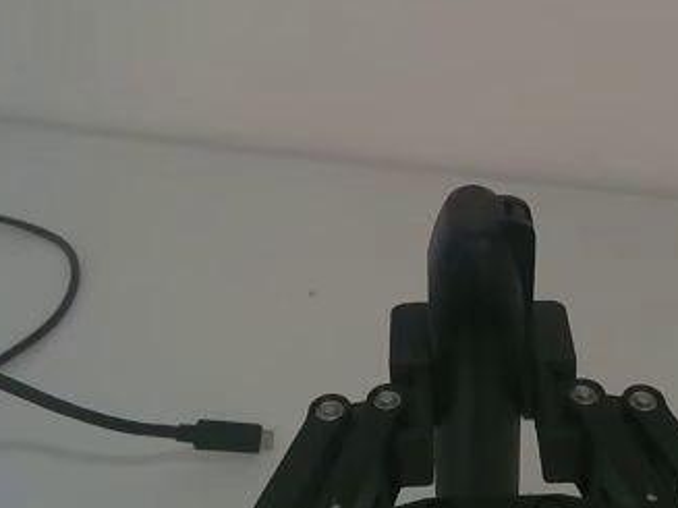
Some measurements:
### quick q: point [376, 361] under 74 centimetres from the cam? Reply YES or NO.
YES.

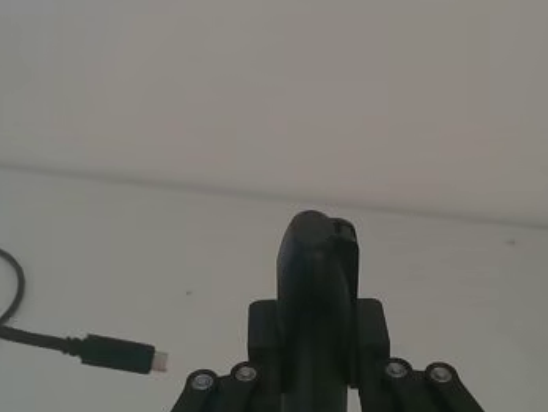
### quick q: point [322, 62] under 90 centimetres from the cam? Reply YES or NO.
YES.

